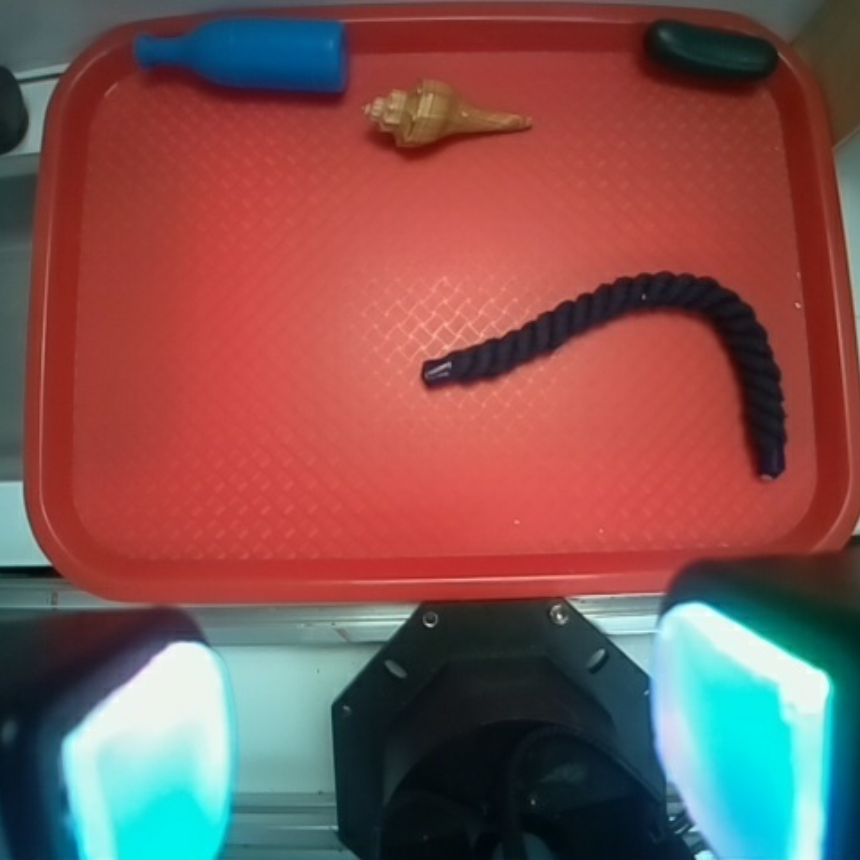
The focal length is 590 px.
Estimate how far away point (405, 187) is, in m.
0.32
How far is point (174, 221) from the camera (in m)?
0.31
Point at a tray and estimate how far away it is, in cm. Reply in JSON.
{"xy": [262, 504], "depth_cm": 30.0}
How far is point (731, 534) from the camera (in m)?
0.30
